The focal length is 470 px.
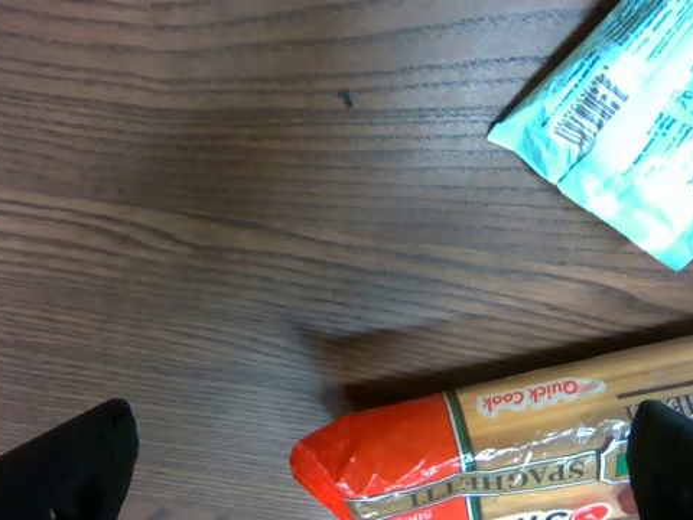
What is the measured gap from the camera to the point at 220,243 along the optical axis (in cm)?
20.4

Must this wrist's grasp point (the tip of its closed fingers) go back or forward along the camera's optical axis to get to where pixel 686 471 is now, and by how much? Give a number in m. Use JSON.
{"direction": "back", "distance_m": 0.025}

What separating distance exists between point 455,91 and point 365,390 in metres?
0.14

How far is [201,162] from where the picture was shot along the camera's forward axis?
0.19 metres

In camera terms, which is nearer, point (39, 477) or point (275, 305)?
point (39, 477)

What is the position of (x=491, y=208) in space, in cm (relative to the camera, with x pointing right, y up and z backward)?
(6.0, 2.1, -19.1)

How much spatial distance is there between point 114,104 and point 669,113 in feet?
0.67

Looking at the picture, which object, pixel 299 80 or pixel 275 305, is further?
pixel 275 305

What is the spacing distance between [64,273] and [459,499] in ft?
0.64

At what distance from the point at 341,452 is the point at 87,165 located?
0.15 metres

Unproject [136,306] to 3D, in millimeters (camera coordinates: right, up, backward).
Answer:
(-94, -21, -217)

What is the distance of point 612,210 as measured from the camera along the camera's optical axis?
16.6cm

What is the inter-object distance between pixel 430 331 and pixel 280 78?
0.12m

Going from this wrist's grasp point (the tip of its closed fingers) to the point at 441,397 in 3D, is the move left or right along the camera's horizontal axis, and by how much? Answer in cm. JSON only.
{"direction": "right", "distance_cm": 3.5}

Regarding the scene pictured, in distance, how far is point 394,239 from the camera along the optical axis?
198mm

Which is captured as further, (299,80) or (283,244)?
(283,244)

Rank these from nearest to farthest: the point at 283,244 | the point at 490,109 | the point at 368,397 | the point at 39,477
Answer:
the point at 39,477, the point at 490,109, the point at 283,244, the point at 368,397

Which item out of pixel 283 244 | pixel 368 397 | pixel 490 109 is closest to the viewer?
pixel 490 109

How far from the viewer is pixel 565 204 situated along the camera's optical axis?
188 mm

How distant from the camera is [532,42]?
17.0cm

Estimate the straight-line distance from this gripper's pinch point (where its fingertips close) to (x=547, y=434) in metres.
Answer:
0.12

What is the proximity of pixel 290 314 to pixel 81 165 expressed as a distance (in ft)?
0.35

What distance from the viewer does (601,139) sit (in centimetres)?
15.9

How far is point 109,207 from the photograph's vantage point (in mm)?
202

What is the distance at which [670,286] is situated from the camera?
19.6 cm

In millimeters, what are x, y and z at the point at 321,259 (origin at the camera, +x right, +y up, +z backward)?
(-10, 0, -203)

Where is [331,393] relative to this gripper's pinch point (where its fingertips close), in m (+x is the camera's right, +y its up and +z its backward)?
(-0.012, -0.030, -0.129)
